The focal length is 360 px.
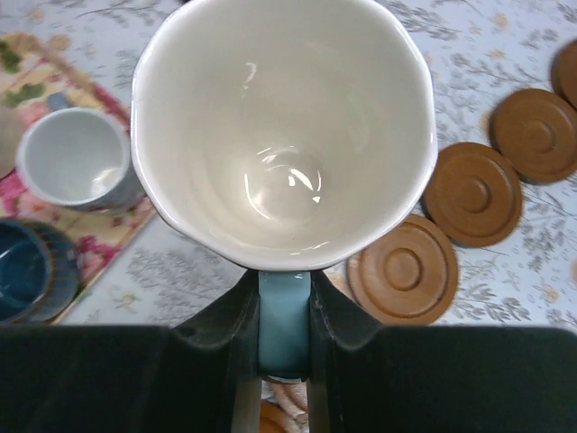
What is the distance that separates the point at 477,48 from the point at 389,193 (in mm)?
400

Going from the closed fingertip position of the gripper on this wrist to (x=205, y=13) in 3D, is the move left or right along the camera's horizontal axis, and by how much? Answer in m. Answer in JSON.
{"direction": "left", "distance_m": 0.022}

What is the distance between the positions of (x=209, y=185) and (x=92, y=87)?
0.914 ft

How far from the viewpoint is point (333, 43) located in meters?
0.11

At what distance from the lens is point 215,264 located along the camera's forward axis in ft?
1.06

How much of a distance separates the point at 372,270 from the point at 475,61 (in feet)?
0.89

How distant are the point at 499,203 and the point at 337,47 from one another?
1.063 feet

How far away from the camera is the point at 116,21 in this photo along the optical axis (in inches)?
13.94

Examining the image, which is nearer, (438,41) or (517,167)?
(517,167)

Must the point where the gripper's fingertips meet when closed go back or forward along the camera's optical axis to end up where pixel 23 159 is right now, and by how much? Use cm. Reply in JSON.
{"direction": "forward", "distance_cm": 8.0}

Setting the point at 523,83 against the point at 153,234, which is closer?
the point at 153,234

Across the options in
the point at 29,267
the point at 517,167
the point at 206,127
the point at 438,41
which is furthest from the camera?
the point at 438,41

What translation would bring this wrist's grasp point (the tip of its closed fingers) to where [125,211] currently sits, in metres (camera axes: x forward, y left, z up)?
(0.163, 0.143, 0.027)

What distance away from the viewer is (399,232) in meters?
0.34

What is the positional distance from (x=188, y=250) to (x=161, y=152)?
23.5 cm

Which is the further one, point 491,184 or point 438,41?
point 438,41

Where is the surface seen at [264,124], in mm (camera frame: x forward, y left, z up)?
(133, 9, 36)

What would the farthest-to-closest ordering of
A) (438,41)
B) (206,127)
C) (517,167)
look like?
(438,41) → (517,167) → (206,127)

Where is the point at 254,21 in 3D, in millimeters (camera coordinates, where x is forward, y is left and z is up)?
(102, 10, 58)

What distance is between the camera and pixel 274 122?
0.435ft

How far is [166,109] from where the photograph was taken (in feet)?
0.33

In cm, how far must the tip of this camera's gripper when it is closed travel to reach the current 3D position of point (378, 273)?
20.3

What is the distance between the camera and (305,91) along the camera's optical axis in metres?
0.12

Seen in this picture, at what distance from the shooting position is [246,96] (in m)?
0.12

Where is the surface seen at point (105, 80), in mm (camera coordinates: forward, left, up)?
(341, 178, 136)

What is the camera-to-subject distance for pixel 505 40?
0.41 m
